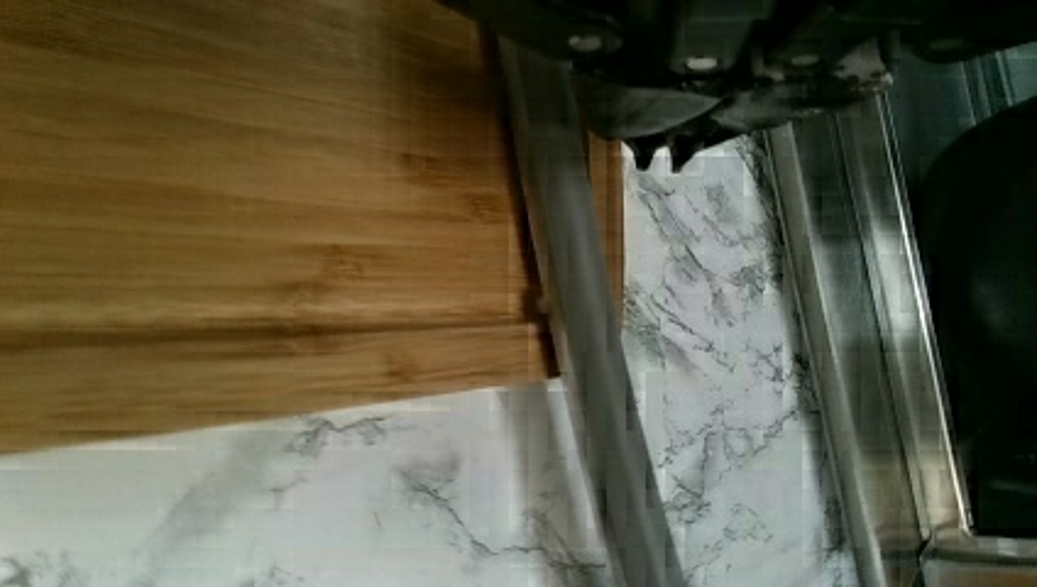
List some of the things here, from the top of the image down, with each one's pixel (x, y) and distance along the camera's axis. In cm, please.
1. stainless steel sink: [845, 182], 31.9 cm
2. wooden cutting board: [223, 211], 13.7 cm

